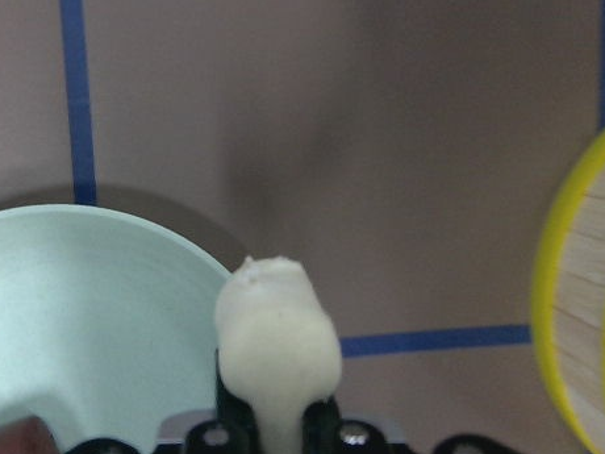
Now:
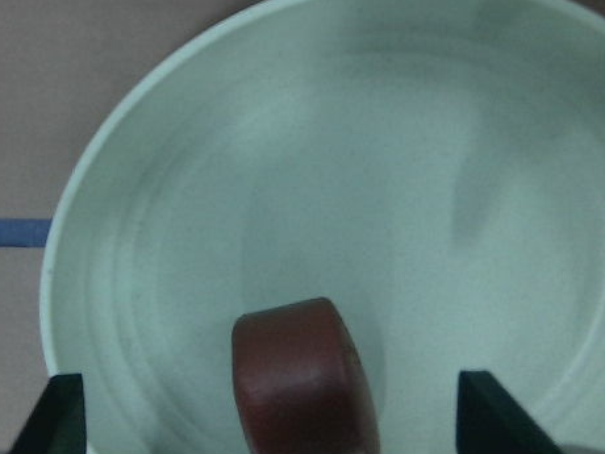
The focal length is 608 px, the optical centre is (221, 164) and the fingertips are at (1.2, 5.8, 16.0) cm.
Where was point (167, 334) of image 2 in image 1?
out of view
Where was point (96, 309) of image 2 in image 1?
out of view
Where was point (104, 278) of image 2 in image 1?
out of view
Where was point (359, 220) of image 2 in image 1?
[56, 356]
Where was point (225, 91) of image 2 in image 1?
out of view
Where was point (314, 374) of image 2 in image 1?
out of view
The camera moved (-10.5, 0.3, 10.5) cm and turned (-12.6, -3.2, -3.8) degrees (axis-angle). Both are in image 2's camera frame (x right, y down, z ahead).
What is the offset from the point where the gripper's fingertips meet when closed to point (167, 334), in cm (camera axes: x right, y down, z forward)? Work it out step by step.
In image 1: out of view, so can't triangulate
Depth by eye ≈ 20.2 cm
Right of the camera = (x − centre x) × depth ÷ focal length = (167 − 221) × 20.2 ÷ 608 = -1.8 cm
Down from the camera = (y − centre y) × depth ÷ focal length = (334 − 164) × 20.2 ÷ 608 = 5.6 cm
Offset = (right, down, depth) − fingertips = (-1.8, 5.6, 20.2) − (1.2, 5.8, 16.0) = (-3.0, -0.2, 4.2) cm
Between the fingers? no
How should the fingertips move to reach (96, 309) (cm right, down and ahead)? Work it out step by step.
In image 1: out of view, so can't triangulate
Depth by eye ≈ 19.0 cm
Right of the camera = (x − centre x) × depth ÷ focal length = (96 − 221) × 19.0 ÷ 608 = -3.9 cm
Down from the camera = (y − centre y) × depth ÷ focal length = (309 − 164) × 19.0 ÷ 608 = 4.5 cm
Offset = (right, down, depth) − fingertips = (-3.9, 4.5, 19.0) − (1.2, 5.8, 16.0) = (-5.1, -1.3, 3.0) cm
Between the fingers? no
